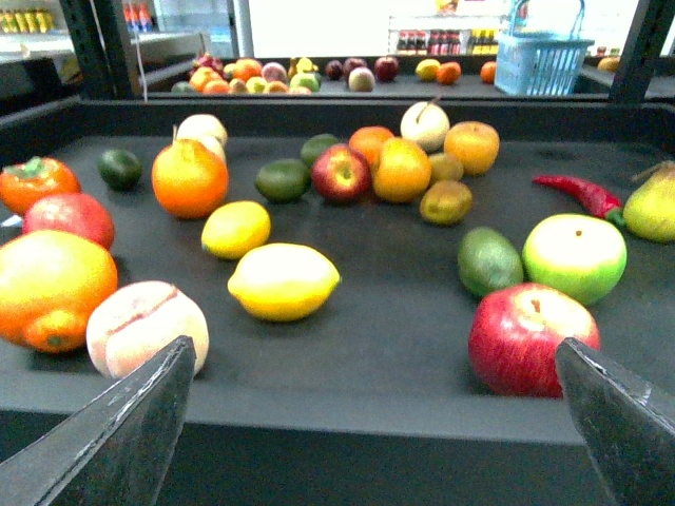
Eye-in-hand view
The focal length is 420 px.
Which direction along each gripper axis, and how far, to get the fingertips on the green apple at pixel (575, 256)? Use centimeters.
Go 19.8cm right, 11.0cm down and 23.8cm forward.
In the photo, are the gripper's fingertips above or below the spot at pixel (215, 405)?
In the photo, the gripper's fingertips are above the spot at pixel (215, 405).
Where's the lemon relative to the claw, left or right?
Left.
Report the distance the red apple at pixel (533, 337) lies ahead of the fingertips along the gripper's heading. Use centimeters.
11.9cm.
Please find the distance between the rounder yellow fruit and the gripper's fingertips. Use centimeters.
37.9cm.
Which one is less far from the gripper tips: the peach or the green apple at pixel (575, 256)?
The peach, it's closer.
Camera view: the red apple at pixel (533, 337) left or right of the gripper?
Going by the photo, right.
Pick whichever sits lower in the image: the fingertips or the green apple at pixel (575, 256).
In the image, the fingertips appear lower than the green apple at pixel (575, 256).
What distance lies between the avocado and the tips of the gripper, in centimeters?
Distance is 31.6cm.
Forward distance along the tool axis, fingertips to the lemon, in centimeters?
22.1cm ahead.
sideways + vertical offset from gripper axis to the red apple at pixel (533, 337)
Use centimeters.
The gripper should go 11.0cm right and 9.8cm down.
